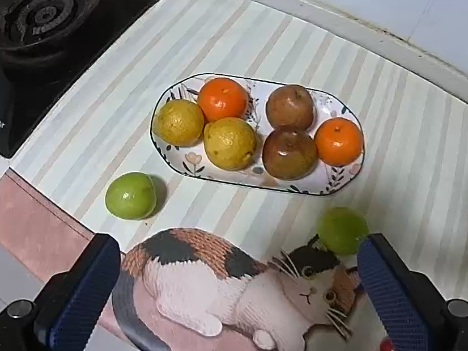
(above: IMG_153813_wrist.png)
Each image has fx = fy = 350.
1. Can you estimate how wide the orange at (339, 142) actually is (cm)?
6.0 cm
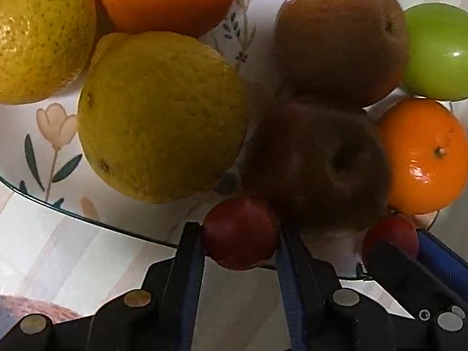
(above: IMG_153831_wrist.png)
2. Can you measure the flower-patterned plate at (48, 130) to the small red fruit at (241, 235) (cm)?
9.6 cm
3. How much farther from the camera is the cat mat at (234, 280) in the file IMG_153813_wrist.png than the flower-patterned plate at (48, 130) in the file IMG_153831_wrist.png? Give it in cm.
23.7 cm
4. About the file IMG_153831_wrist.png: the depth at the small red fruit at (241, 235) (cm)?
11.4 cm
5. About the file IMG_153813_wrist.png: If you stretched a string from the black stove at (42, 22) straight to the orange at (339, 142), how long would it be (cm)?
54.3 cm
